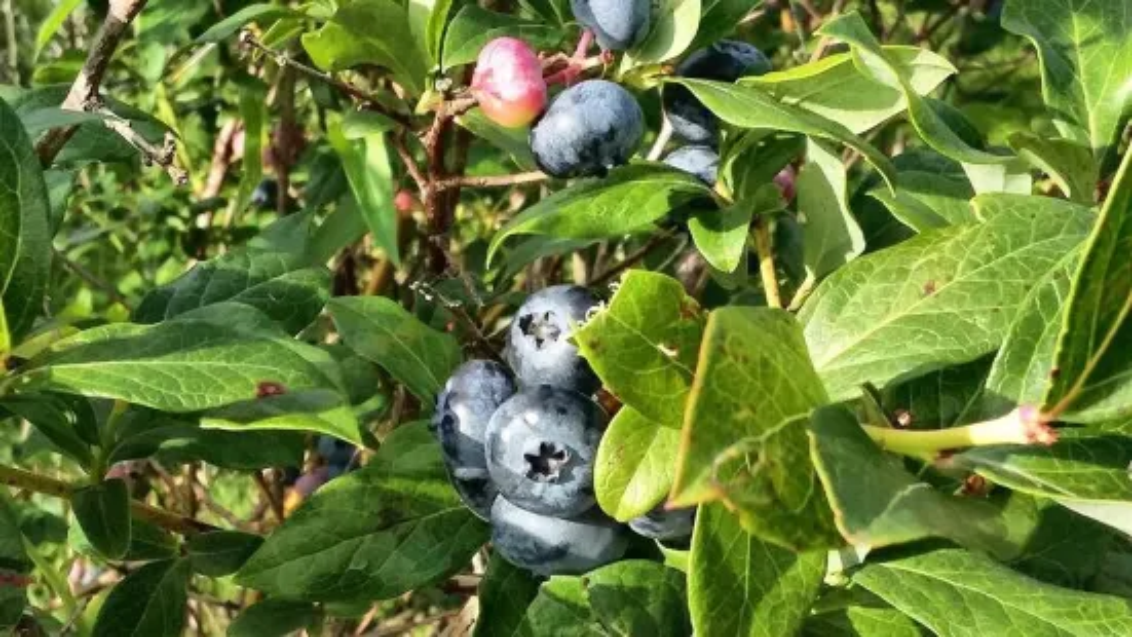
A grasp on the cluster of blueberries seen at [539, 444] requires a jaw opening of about 17 mm.
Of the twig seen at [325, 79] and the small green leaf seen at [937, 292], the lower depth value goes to the small green leaf.
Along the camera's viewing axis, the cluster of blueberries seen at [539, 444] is 204 mm out.
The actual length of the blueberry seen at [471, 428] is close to 16 mm.
